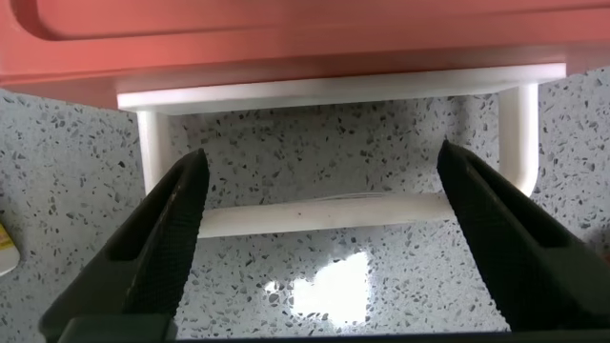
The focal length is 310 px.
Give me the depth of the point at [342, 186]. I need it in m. 0.158
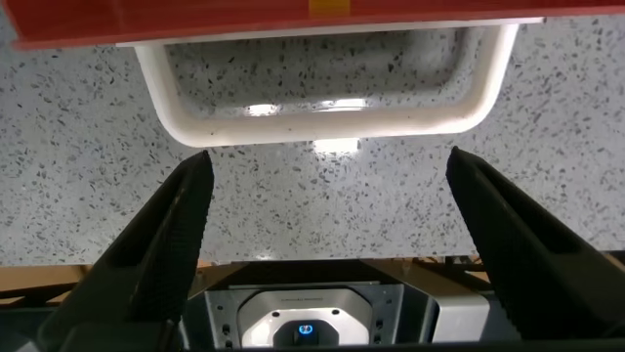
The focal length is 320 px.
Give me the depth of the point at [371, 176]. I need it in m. 0.196
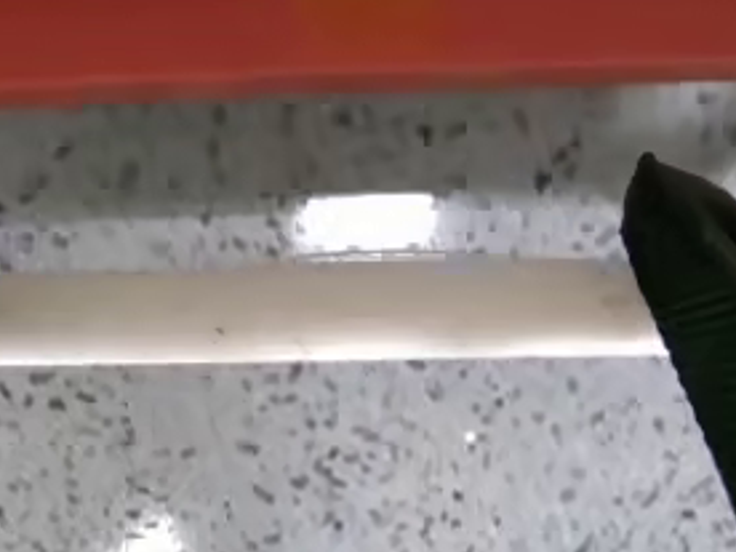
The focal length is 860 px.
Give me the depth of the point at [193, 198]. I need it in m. 0.144
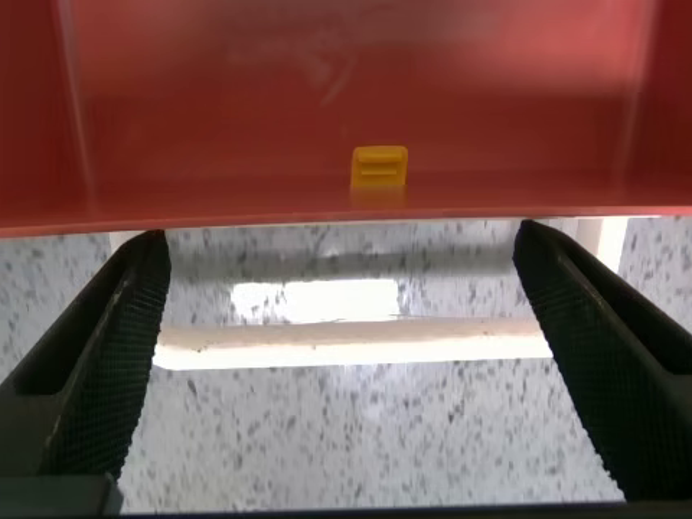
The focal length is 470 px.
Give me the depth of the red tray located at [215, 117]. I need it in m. 0.152
